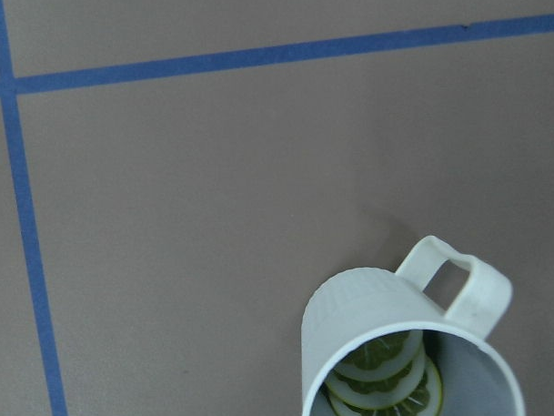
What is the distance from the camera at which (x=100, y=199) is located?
25.0 cm

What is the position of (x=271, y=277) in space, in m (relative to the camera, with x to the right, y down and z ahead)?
(-0.003, 0.041, 0.251)

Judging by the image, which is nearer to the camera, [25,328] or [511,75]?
[511,75]

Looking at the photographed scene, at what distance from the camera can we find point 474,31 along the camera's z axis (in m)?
0.236

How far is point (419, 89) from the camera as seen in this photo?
240 millimetres

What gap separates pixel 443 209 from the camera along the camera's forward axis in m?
0.245

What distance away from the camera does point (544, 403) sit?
0.830 feet

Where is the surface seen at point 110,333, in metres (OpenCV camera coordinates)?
(-0.102, 0.077, 0.257)

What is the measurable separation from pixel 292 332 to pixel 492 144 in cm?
15.9

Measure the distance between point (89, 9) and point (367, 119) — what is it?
171mm

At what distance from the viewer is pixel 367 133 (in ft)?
0.795

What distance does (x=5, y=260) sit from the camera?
25.5 centimetres

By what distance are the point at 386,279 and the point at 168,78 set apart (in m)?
0.165

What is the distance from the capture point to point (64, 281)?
25.5 centimetres

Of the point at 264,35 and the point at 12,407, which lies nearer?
the point at 264,35

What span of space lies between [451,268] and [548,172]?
0.077 meters

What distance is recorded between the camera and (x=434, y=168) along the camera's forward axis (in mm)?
243

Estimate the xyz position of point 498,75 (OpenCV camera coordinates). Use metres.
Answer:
(0.124, -0.074, 0.238)

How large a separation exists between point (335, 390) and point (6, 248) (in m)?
0.209

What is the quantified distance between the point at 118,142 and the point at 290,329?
0.150 m
